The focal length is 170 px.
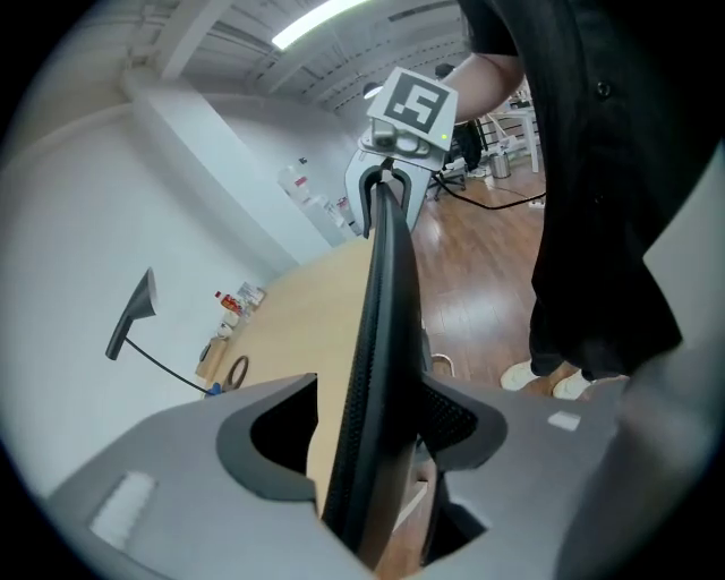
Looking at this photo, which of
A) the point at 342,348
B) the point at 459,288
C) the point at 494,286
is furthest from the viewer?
the point at 459,288

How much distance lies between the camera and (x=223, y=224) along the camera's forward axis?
1045 millimetres

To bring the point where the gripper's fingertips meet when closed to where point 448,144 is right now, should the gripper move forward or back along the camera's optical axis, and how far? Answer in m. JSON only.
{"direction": "forward", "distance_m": 0.025}

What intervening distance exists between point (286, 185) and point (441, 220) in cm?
177.1

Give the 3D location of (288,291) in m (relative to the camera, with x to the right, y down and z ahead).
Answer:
(-0.337, 0.012, 0.744)

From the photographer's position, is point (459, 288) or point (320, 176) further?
point (320, 176)

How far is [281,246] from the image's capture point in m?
1.205

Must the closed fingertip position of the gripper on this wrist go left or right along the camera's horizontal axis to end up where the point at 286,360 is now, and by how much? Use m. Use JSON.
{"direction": "left", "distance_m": 0.228}

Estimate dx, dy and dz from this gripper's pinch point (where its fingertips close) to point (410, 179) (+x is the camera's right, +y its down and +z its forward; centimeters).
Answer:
(5.0, -18.4, 6.8)

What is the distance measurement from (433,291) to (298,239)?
1204mm

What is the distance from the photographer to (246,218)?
3.344 ft

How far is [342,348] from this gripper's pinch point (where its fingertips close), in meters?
0.281

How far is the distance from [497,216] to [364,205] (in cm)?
179.4

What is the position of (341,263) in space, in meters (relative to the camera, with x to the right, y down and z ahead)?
(-0.075, -0.096, 0.626)

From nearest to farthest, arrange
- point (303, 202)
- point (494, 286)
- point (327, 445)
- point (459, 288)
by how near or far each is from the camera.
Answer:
point (327, 445)
point (494, 286)
point (459, 288)
point (303, 202)

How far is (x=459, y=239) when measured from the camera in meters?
1.414

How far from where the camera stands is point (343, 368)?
0.336 metres

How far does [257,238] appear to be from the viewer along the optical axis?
1.142 metres

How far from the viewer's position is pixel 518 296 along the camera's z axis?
84.5 cm

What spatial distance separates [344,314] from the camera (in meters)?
0.439

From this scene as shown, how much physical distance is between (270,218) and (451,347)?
1.562 meters

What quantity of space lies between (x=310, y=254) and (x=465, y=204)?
179.0cm

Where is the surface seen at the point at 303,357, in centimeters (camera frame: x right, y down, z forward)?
(-15.6, 18.2, 42.2)

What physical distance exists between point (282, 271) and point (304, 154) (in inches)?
89.37

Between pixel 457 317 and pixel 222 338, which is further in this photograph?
pixel 457 317

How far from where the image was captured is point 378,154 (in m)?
0.172

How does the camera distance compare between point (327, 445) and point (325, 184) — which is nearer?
point (327, 445)
